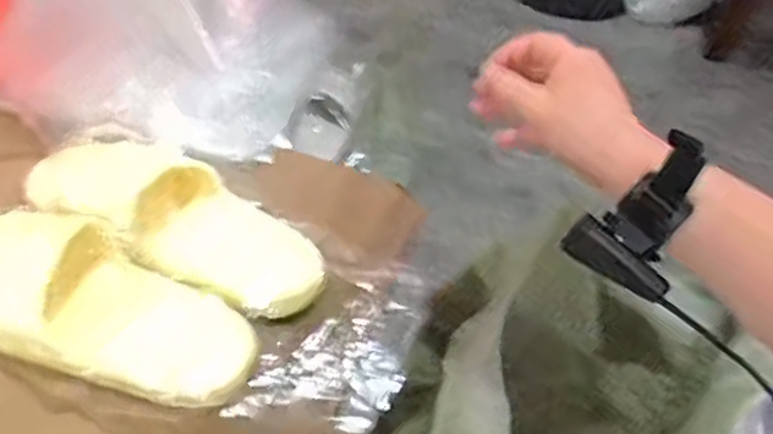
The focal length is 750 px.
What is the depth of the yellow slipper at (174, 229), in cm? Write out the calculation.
Edges: (56, 151), (322, 291)
Actual size across the view ≈ 24.3 cm
Size in the image = √((322 - 56)² + (291 - 151)²) = 301 px
Depth = focal length × actual size / size in the image = 750 × 24.3 / 301 = 60.5 cm
